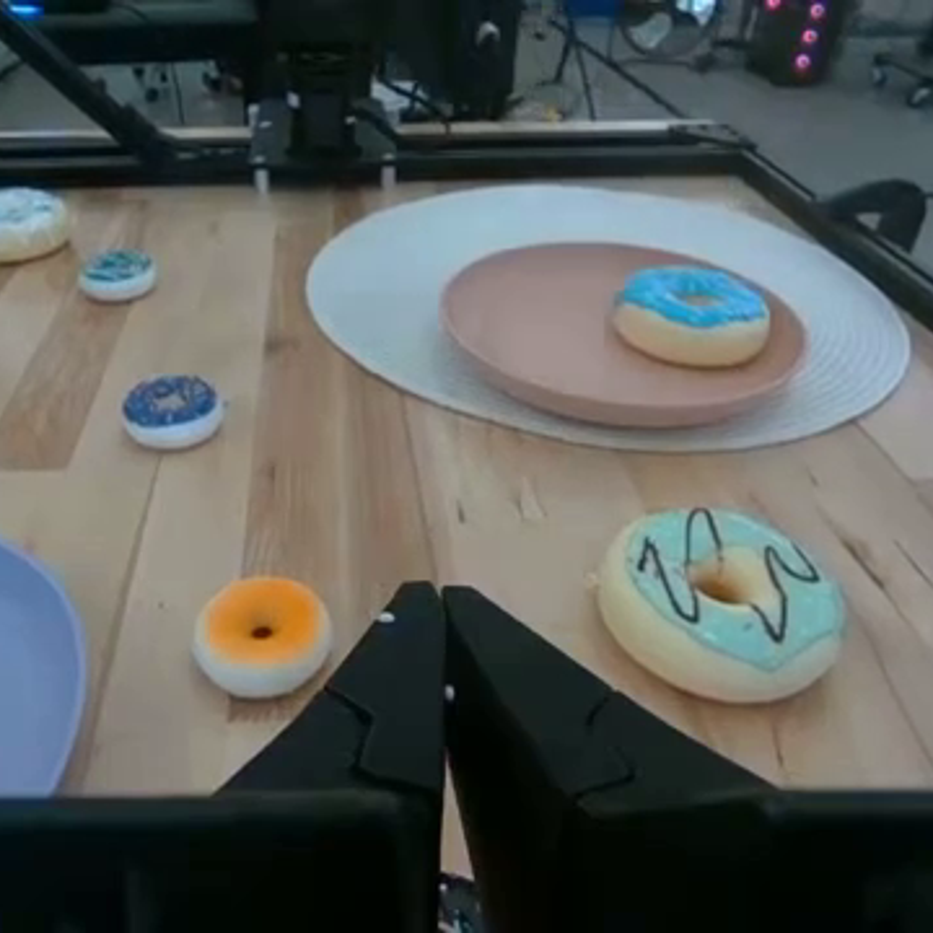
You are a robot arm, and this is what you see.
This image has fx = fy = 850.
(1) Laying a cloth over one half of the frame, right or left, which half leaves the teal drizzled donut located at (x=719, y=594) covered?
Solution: Right.
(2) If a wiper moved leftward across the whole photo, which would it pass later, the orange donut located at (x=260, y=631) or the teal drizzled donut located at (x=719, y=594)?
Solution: The orange donut.
